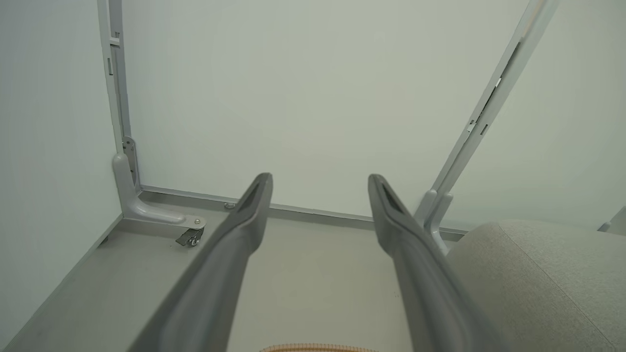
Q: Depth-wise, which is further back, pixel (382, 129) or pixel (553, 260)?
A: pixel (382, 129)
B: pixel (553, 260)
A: A
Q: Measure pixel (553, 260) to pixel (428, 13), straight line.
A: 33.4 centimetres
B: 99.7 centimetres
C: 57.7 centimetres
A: C
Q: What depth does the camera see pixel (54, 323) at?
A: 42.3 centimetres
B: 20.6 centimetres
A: A
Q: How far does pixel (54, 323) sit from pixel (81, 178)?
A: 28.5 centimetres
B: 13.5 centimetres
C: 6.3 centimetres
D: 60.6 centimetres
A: A
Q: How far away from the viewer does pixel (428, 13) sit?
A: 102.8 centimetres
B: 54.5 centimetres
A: B
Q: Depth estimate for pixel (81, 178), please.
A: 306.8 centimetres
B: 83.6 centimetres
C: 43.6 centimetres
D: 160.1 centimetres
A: C
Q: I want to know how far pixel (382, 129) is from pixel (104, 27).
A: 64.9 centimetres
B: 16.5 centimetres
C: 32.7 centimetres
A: A
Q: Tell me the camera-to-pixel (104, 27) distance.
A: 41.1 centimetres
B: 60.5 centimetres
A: A
